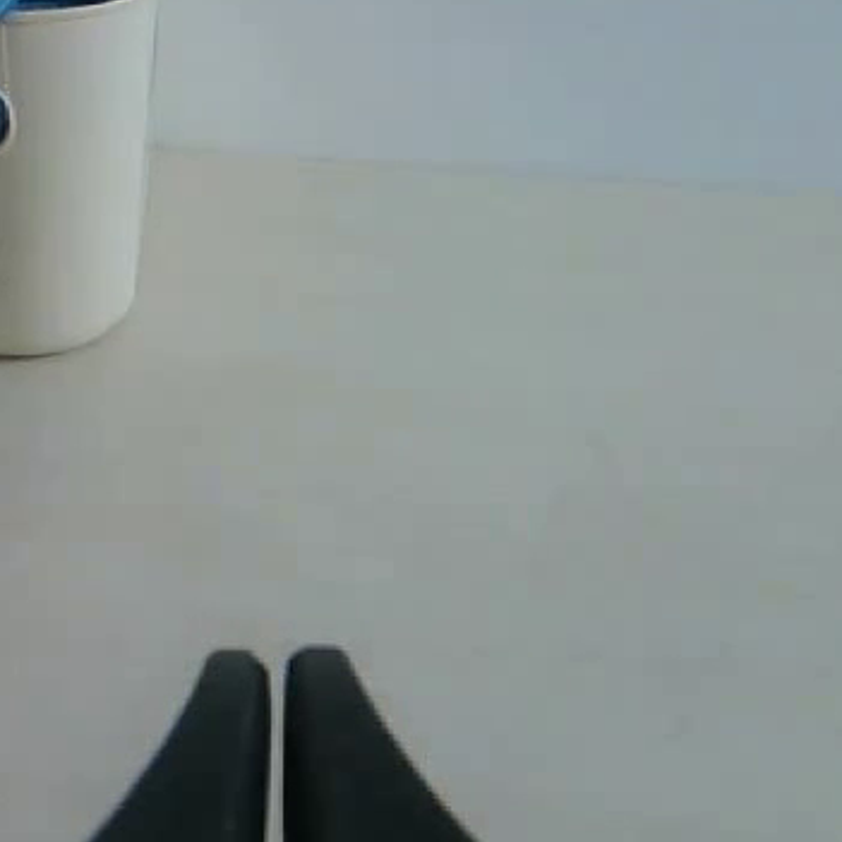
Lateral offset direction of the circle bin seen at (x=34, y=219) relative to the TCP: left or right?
left
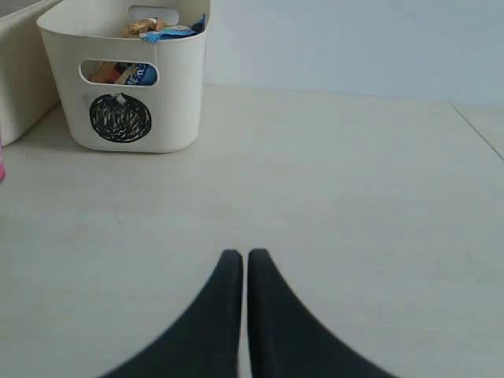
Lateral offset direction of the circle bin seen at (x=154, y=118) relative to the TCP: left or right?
left
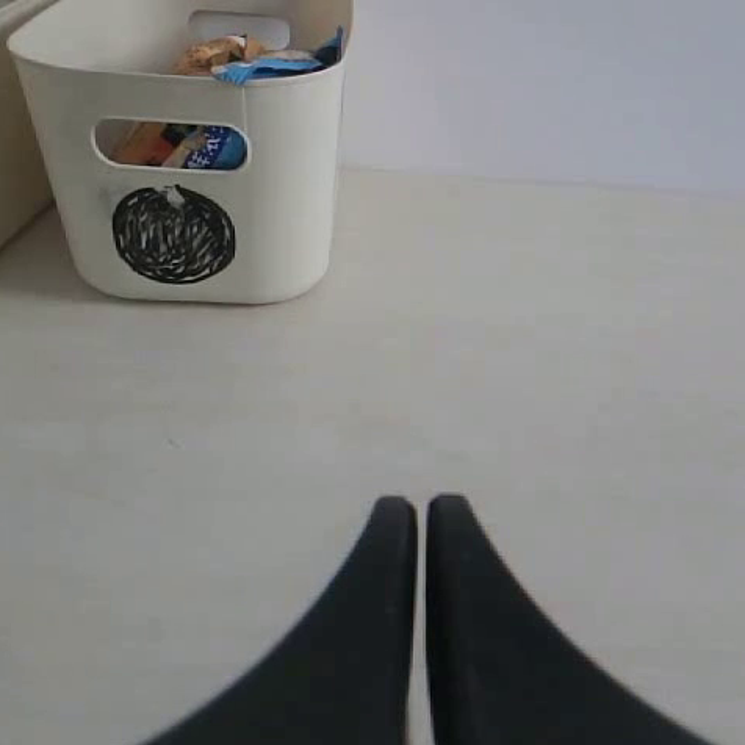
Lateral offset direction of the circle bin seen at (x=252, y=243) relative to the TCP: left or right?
left
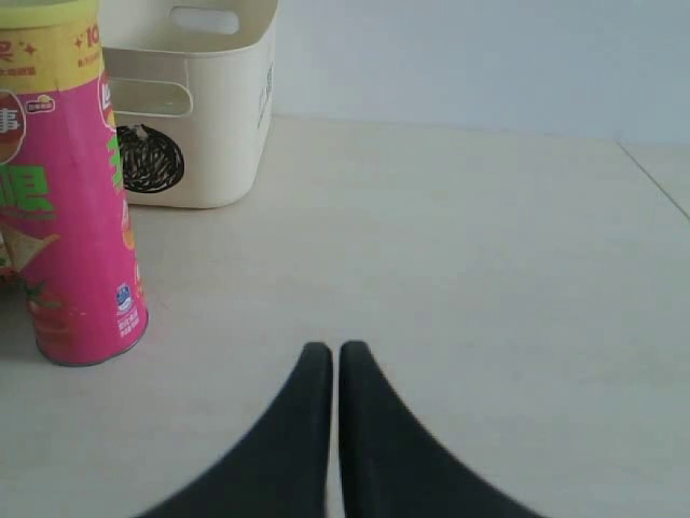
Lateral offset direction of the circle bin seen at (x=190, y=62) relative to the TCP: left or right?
left
